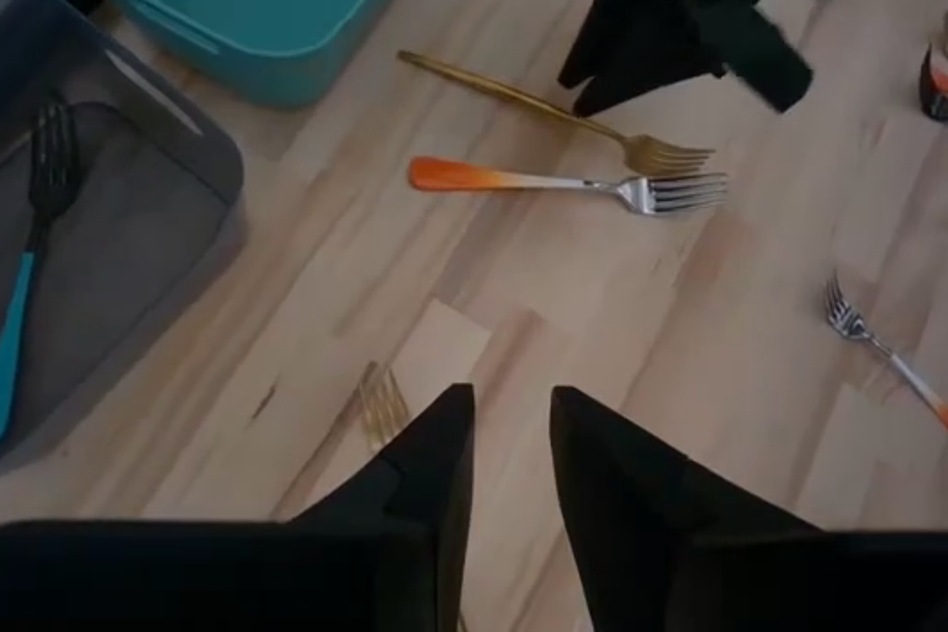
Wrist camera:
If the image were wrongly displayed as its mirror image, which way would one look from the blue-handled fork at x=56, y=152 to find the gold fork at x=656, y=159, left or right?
left
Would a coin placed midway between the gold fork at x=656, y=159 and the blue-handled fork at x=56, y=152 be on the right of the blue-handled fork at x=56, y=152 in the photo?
yes
